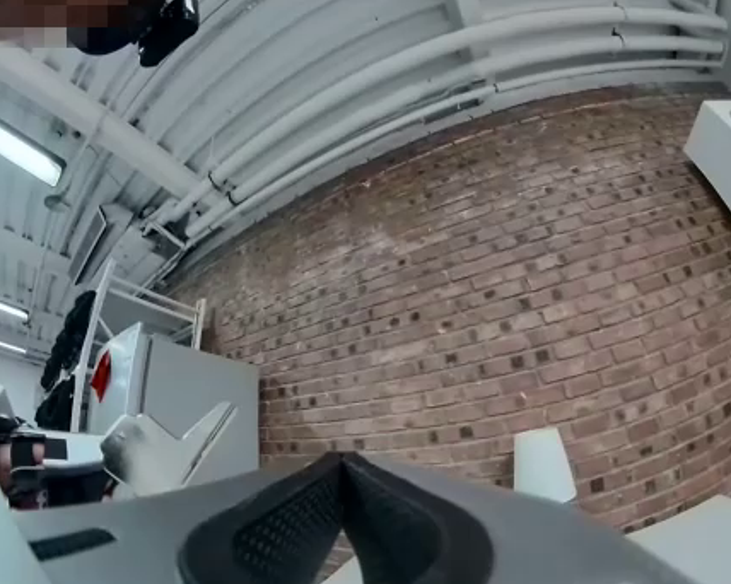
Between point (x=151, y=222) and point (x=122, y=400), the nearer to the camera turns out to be point (x=122, y=400).
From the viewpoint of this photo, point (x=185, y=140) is 1.39 meters away.
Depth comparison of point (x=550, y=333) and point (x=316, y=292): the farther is point (x=316, y=292).
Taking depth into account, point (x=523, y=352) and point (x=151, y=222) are 2.30 meters apart.
